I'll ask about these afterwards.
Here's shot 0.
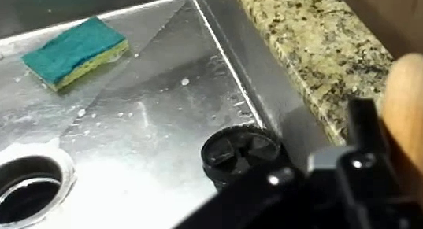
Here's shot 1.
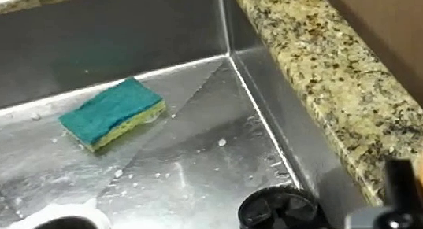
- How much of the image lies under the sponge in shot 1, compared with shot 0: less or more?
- less
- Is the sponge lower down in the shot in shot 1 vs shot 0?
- yes
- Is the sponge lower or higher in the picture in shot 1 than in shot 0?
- lower
